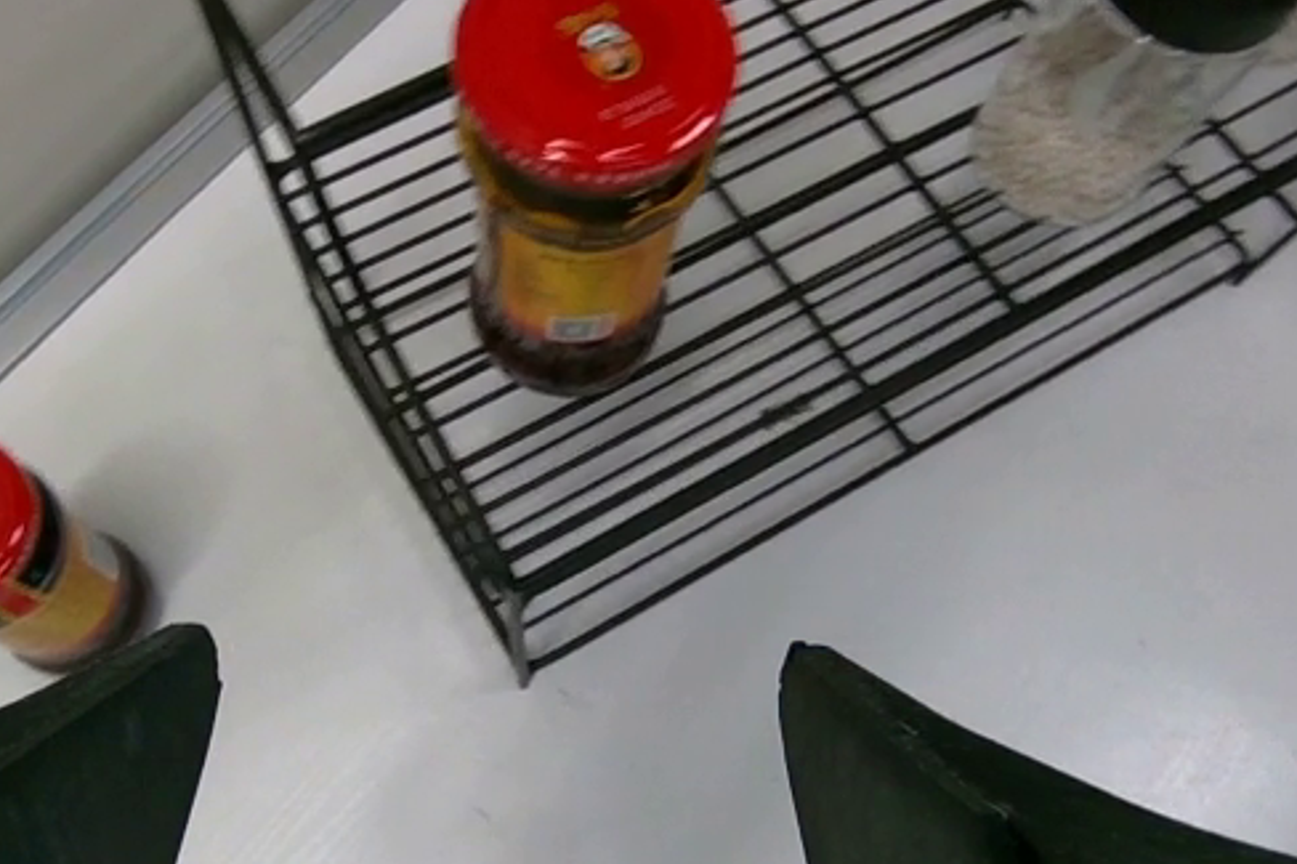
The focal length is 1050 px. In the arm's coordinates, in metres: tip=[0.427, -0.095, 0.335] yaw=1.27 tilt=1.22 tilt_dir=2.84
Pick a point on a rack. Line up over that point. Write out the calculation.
Rack: at (862, 304)
Going straight down, the gripper lands at: (536, 828)
Gap right in the picture ≈ 0.164 m
Gap up in the picture ≈ 0.255 m
Picture right, in the arm's axes = (cos(yaw), sin(yaw)) = (cos(1.27), sin(1.27)) = (0.296, 0.955)
Picture up, in the arm's axes = (-sin(yaw), cos(yaw)) = (-0.955, 0.296)
Move = gap right * picture right + gap up * picture up = 0.164 * (0.296, 0.955) + 0.255 * (-0.955, 0.296) = (-0.195, 0.232) m
Target = tip + move = (0.427, -0.095) + (-0.195, 0.232) = (0.232, 0.137) m
Distance to move = sqrt((-0.195)^2 + 0.232^2) = 0.303 m
Lined up to begin with (within 0.02 m)? 0.303 >= 0.02, so no
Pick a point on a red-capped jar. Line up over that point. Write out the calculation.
Red-capped jar: at (596, 41)
Going straight down, the gripper lands at: (536, 828)
Gap right in the picture ≈ 0.018 m
Gap up in the picture ≈ 0.151 m
Picture right, in the arm's axes = (cos(yaw), sin(yaw)) = (cos(1.27), sin(1.27)) = (0.296, 0.955)
Picture up, in the arm's axes = (-sin(yaw), cos(yaw)) = (-0.955, 0.296)
Move = gap right * picture right + gap up * picture up = 0.018 * (0.296, 0.955) + 0.151 * (-0.955, 0.296) = (-0.139, 0.062) m
Target = tip + move = (0.427, -0.095) + (-0.139, 0.062) = (0.288, -0.033) m
Distance to move = sqrt((-0.139)^2 + 0.062^2) = 0.152 m
Lined up to begin with (within 0.02 m)? 0.152 >= 0.02, so no
